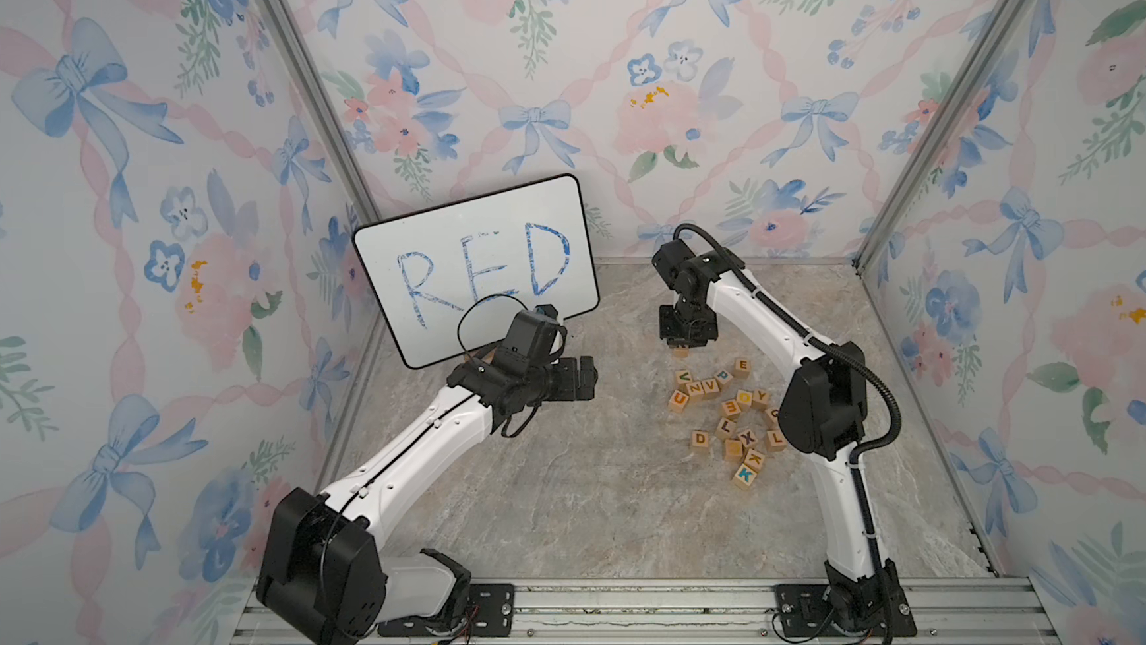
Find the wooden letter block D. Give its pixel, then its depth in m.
(699, 437), 0.915 m
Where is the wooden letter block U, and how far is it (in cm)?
(678, 401), 96.1 cm
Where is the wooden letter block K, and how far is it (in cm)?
(745, 475), 87.2 cm
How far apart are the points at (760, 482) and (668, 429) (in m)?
0.189
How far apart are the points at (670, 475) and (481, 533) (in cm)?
34.6
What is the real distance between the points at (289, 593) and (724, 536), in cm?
64.5
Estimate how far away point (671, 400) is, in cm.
96.7
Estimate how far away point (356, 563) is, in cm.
39.6
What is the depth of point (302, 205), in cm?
91.2
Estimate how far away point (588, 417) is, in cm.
97.0
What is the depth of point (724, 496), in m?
0.875
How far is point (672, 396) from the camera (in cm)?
96.7
